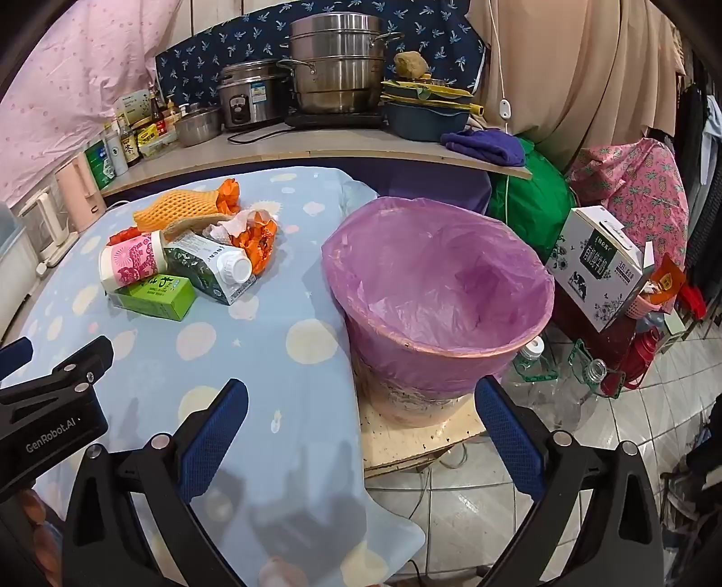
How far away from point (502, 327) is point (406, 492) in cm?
68.4

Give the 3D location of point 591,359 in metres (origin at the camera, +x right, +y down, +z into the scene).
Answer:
(0.620, 0.152, 0.558)

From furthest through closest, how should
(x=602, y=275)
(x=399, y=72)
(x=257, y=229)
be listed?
1. (x=399, y=72)
2. (x=602, y=275)
3. (x=257, y=229)

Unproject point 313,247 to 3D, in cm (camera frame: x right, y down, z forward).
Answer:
(-6.3, -7.2, 35.0)

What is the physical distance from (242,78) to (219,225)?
759mm

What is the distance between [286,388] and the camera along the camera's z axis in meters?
0.222

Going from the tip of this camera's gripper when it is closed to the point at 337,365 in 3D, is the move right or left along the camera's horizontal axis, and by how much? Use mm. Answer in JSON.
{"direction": "left", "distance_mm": 23}

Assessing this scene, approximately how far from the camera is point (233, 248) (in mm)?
272

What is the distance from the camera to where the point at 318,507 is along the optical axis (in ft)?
0.521

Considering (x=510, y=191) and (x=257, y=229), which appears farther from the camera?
(x=510, y=191)

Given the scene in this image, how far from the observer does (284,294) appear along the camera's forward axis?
29.2 cm

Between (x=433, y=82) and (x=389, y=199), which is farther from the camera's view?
(x=433, y=82)

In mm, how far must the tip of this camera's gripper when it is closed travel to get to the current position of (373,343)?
122

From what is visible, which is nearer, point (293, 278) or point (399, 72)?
point (293, 278)

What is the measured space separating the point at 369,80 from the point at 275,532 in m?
0.912

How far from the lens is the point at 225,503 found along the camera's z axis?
0.149 meters

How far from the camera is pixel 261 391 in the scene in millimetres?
217

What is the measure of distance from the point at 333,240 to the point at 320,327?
0.334 ft

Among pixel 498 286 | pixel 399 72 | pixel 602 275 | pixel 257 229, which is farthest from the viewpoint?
pixel 399 72

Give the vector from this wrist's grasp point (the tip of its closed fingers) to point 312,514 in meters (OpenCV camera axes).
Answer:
(-0.037, 0.113, 0.025)

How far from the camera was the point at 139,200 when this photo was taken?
50.8cm

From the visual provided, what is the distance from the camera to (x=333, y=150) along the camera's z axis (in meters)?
0.530

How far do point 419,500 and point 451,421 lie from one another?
1.697 ft

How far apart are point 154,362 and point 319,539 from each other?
225 millimetres

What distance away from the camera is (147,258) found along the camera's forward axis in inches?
9.53

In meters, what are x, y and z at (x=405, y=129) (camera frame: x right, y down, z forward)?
(0.103, -0.421, 0.580)

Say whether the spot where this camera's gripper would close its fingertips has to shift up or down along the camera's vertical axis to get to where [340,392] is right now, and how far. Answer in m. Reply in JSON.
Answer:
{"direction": "down", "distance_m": 0.037}
